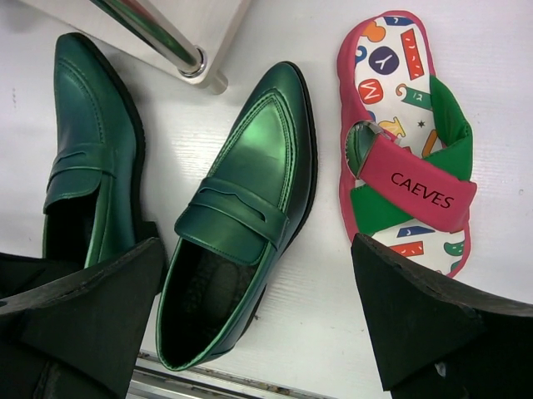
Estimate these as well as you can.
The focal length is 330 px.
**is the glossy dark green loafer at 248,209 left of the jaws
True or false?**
true

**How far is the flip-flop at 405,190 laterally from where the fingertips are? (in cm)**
Something like 11.1 cm to the right.

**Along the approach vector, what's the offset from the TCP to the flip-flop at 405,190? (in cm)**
Around 8.5 cm to go.

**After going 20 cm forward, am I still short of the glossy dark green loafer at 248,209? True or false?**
false

